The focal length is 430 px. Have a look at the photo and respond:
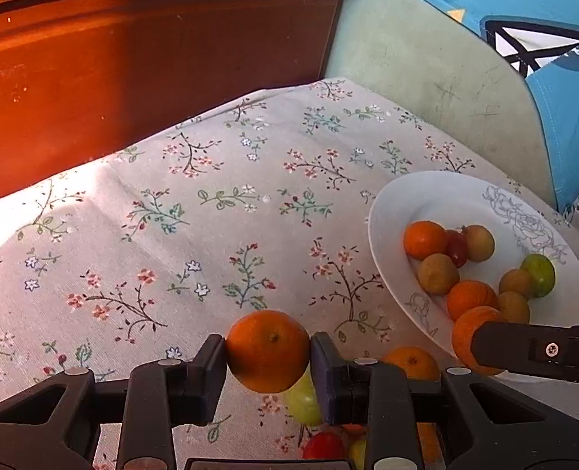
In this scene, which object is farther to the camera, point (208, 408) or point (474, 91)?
point (474, 91)

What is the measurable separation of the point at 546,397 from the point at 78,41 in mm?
398

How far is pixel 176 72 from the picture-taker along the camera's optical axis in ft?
1.101

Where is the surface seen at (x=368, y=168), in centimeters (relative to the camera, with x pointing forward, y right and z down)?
(37.0, 7.0, -5.9)

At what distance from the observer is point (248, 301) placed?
247 mm

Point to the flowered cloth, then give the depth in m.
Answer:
(134, 224), 0.270 m

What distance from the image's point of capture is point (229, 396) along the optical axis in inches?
7.97

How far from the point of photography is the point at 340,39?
0.476m

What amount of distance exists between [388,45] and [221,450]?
1.419 feet

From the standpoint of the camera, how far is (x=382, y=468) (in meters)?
0.061

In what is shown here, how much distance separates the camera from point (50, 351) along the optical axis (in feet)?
0.633

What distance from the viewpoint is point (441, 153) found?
1.335 ft

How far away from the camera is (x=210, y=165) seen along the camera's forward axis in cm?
33.4

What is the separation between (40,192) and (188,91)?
0.158m

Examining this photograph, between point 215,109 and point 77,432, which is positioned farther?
point 215,109

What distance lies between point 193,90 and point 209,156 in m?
0.074

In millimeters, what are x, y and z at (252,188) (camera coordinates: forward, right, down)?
(324, -28, -36)

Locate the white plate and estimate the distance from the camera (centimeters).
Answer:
(437, 201), 34.2 centimeters
